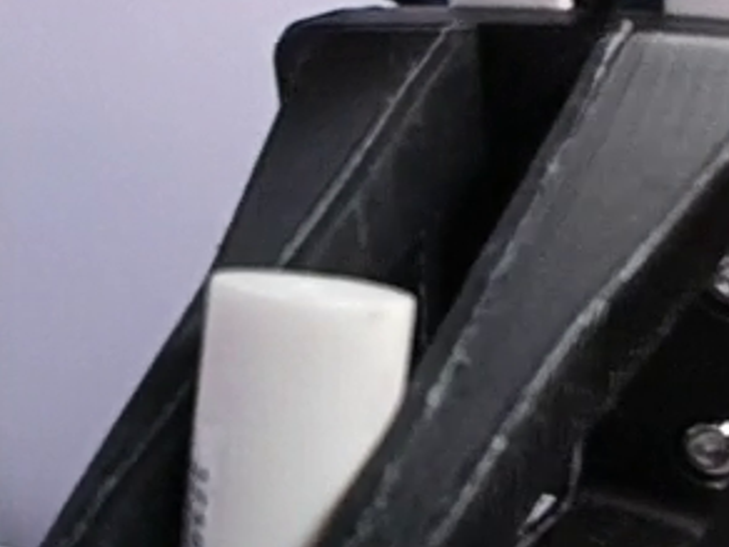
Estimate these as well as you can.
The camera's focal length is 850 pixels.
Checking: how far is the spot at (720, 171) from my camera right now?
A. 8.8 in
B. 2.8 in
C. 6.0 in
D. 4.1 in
B. 2.8 in

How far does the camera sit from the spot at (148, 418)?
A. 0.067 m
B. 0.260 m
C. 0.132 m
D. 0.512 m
A. 0.067 m

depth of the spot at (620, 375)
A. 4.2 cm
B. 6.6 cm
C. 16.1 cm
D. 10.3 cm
B. 6.6 cm

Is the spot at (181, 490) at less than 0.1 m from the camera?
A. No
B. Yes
B. Yes

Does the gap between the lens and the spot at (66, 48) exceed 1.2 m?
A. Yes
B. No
B. No

